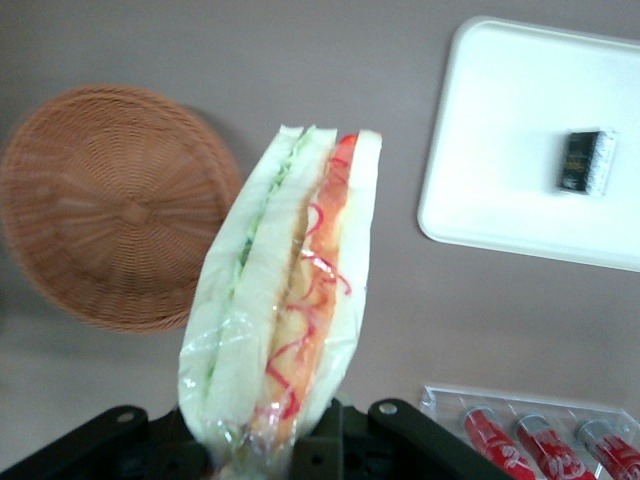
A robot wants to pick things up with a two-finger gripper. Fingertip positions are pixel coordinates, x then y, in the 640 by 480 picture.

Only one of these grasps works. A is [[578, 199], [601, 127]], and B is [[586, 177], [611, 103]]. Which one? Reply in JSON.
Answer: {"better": "A", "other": "finger_hits_object"}

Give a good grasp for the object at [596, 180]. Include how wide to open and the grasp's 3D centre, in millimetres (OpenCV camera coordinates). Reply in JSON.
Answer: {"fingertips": [[582, 124], [582, 199]], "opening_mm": 89, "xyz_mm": [311, -98, 461]}

